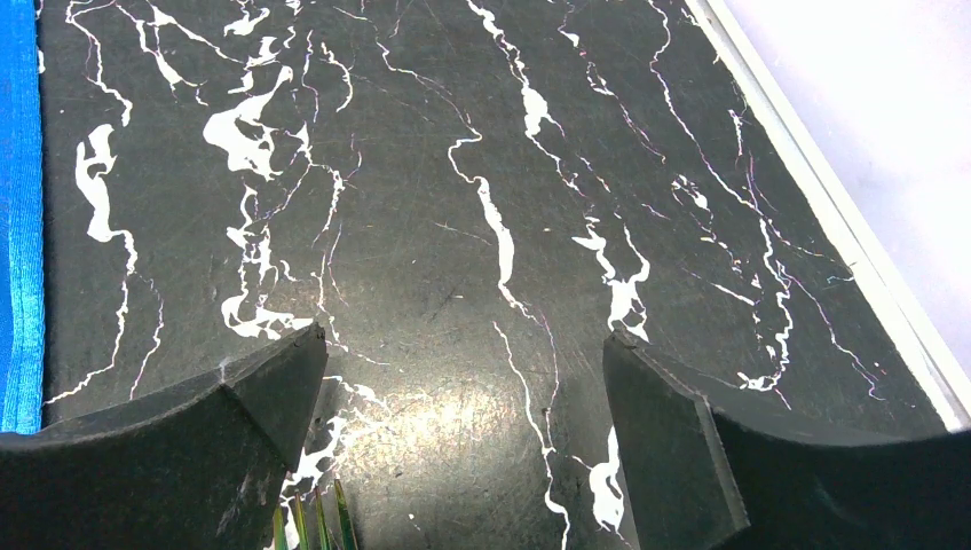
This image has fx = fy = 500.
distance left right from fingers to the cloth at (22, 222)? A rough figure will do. 15 centimetres to the left.
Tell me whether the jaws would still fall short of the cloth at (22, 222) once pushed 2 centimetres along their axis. Yes.
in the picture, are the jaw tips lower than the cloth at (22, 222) Yes.
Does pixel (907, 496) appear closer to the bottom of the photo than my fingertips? Yes.
